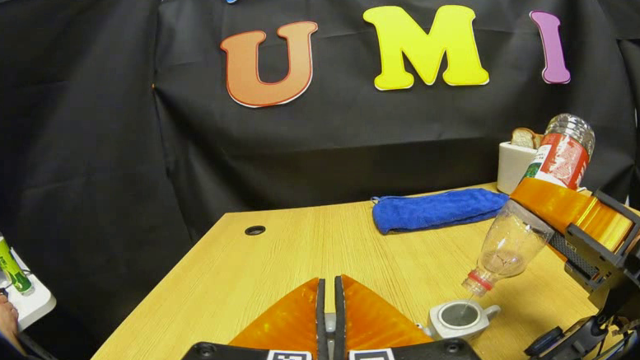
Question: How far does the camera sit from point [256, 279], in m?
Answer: 0.421m

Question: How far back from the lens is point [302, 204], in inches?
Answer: 31.1in

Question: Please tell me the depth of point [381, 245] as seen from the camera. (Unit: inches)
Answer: 19.8in

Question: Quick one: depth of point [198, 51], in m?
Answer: 0.693m

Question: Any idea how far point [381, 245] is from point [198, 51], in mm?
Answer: 829mm

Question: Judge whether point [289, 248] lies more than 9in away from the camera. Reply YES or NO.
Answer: YES

